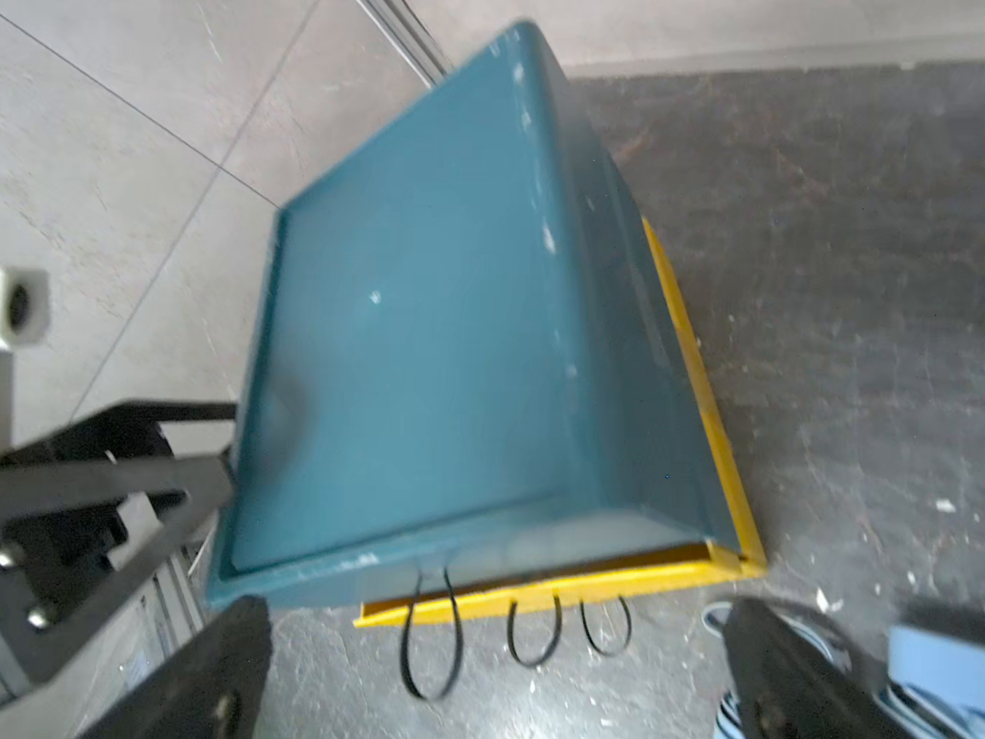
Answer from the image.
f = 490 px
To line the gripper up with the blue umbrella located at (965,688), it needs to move 7.5 inches to the right.
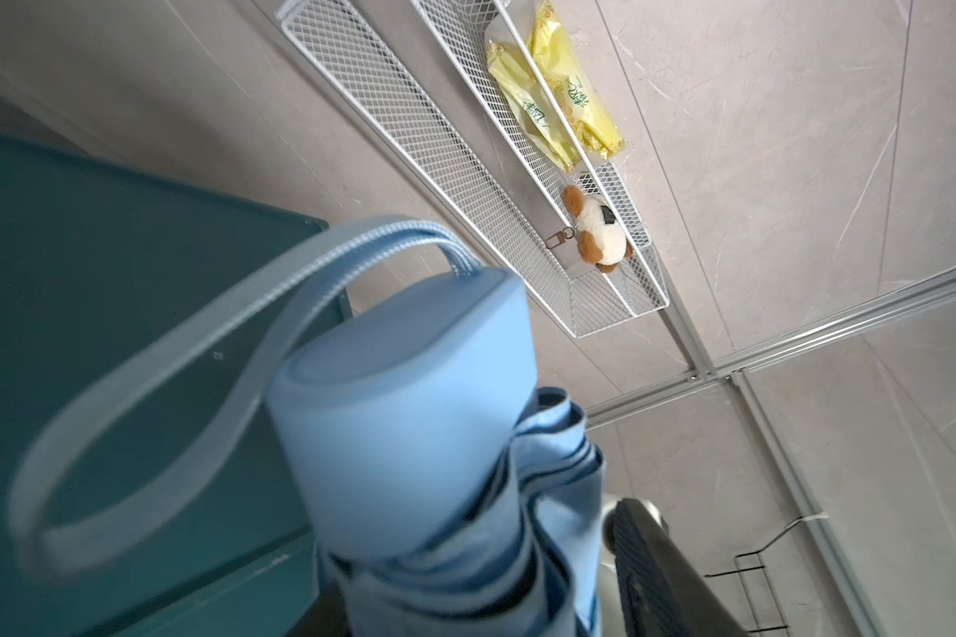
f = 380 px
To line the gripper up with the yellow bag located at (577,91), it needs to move 1.9 inches to the right.
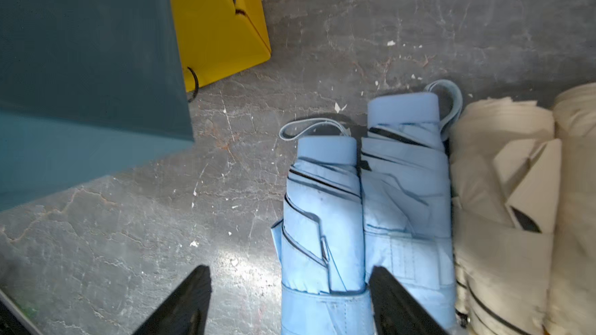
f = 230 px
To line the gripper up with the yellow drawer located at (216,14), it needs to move 2.6 inches to the left.
